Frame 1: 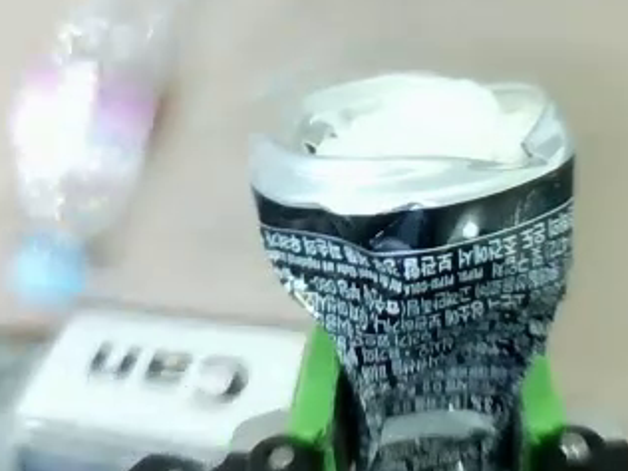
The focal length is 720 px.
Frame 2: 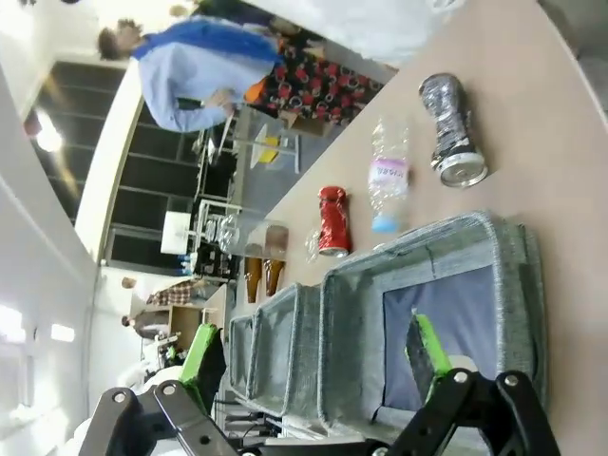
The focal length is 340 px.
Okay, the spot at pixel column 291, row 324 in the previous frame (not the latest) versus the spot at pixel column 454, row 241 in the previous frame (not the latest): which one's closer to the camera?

Closer: the spot at pixel column 454, row 241 in the previous frame (not the latest)

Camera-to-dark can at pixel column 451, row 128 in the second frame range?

339 millimeters.

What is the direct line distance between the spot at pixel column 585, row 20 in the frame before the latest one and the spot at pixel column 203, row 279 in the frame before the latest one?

Approximately 204 millimeters.

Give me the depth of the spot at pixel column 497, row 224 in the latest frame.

Estimated at 245 millimeters.

